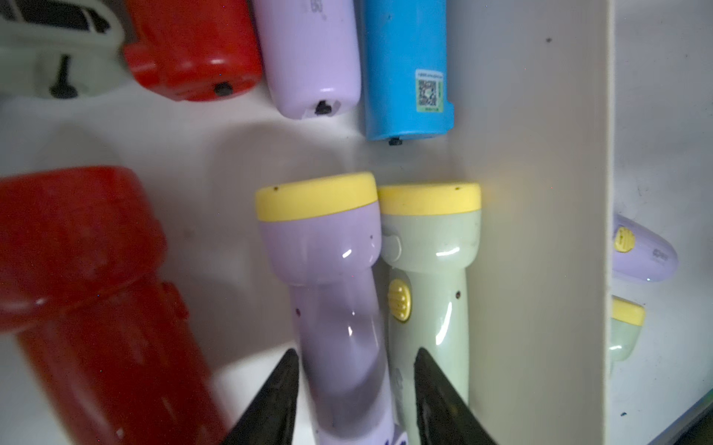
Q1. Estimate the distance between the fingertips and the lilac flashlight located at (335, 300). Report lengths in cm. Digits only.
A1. 2.5

